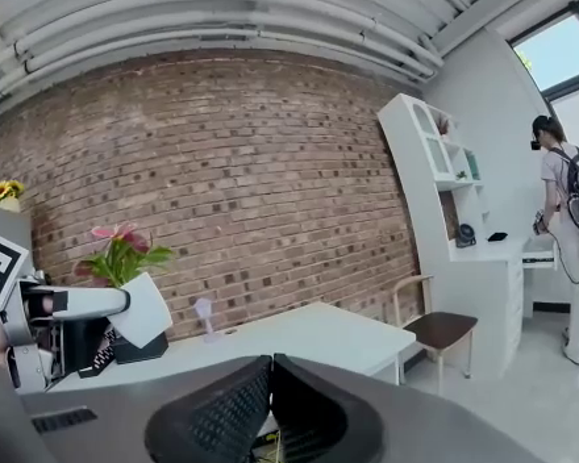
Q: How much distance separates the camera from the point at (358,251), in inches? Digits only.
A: 47.2
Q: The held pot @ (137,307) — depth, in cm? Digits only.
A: 17.1
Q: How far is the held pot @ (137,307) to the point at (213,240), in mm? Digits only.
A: 777
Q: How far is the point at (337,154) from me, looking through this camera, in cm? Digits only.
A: 127.8
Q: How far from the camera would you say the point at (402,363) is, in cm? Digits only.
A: 107.0
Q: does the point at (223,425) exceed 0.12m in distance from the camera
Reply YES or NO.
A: NO
